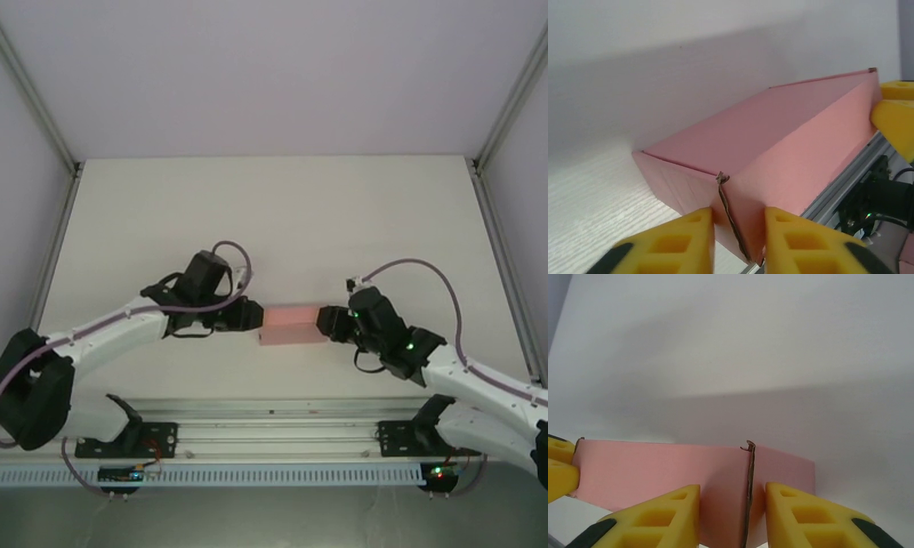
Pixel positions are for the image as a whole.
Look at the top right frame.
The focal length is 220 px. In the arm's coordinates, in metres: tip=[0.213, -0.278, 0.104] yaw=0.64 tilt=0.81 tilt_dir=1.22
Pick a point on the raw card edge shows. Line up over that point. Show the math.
Raw card edge shows: pixel (739, 239)
Going straight down, the gripper lands at: (733, 219)
Offset right in the image ≈ -0.006 m (measured parallel to the ground, though from here the point appears right of the landing spot)
Offset up in the image ≈ -0.003 m
Image right, in the arm's axes = (cos(yaw), sin(yaw)) = (cos(0.64), sin(0.64)) = (0.802, 0.597)
Image up, in the arm's axes = (-sin(yaw), cos(yaw)) = (-0.597, 0.802)
Move = offset right × image right + offset up × image up = -0.006 × (0.802, 0.597) + (-0.003) × (-0.597, 0.802) = (-0.003, -0.006) m
New position = tip + move = (0.213, -0.278) + (-0.003, -0.006) = (0.210, -0.284) m
Distance to move = √((-0.003)² + (-0.006)²) = 0.007 m
Lined up to begin with (within 0.02 m)? 0.007 < 0.02, so yes
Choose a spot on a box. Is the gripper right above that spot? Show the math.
Box: pixel (777, 131)
Going straight down, the gripper lands at: (733, 219)
Offset right in the image ≈ 0.025 m
Offset up in the image ≈ 0.036 m
Image right, in the arm's axes = (cos(yaw), sin(yaw)) = (cos(0.64), sin(0.64)) = (0.802, 0.597)
Image up, in the arm's axes = (-sin(yaw), cos(yaw)) = (-0.597, 0.802)
Move = offset right × image right + offset up × image up = 0.025 × (0.802, 0.597) + 0.036 × (-0.597, 0.802) = (-0.001, 0.044) m
New position = tip + move = (0.213, -0.278) + (-0.001, 0.044) = (0.212, -0.234) m
Distance to move = √((-0.001)² + 0.044²) = 0.044 m
Lined up (within 0.02 m)? 0.044 ≥ 0.02, so no
